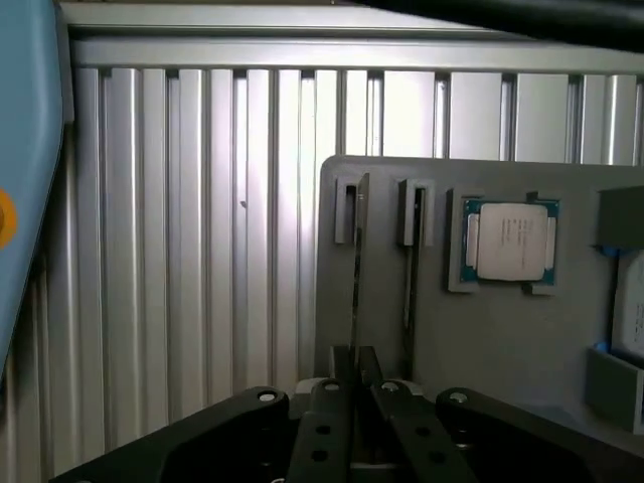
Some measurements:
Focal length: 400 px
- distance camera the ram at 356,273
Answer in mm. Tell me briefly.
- Roughly 229 mm.
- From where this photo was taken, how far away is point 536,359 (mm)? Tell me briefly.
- Somewhere near 233 mm.
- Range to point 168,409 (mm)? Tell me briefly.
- Roughly 243 mm from the viewpoint.
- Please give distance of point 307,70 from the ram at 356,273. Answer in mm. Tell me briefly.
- Best guess: 124 mm.
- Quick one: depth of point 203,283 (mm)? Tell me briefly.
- Roughly 240 mm.
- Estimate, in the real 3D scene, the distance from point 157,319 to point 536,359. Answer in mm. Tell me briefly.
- About 229 mm apart.
